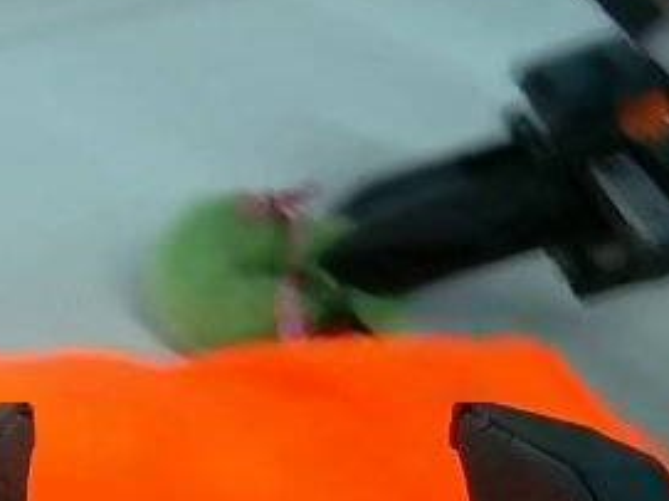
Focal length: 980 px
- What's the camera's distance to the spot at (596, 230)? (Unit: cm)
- 26.8 centimeters.
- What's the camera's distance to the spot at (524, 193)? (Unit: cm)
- 26.6 centimeters.
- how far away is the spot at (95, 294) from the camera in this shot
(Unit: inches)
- 10.1 inches.
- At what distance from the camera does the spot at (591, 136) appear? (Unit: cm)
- 25.8 centimeters.
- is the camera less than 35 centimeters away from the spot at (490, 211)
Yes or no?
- Yes.
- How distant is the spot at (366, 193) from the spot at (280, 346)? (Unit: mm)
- 64 millimeters.
